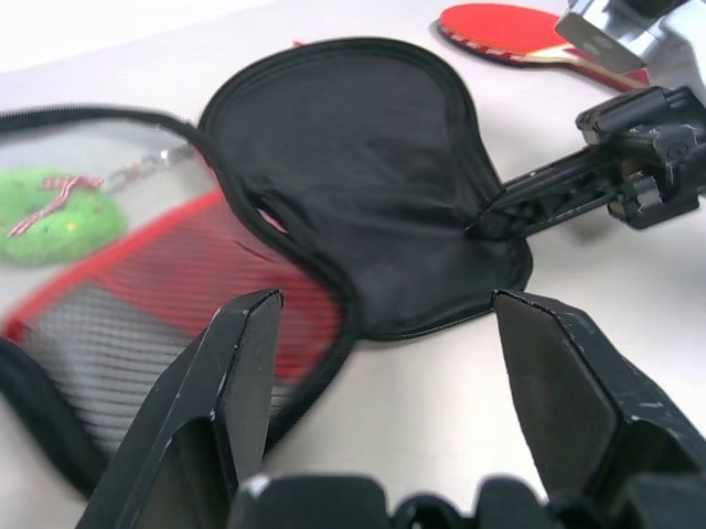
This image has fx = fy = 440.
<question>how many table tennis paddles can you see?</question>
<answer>just one</answer>
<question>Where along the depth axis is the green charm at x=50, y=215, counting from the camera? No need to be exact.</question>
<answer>24 centimetres</answer>
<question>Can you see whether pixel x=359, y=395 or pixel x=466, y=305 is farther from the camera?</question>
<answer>pixel x=466, y=305</answer>
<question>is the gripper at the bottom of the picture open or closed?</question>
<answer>it's open, with its two jaws spread wide apart.</answer>
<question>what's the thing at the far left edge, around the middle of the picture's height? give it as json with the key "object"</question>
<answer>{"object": "green soft charm with a striped ribbon and a chain"}</answer>
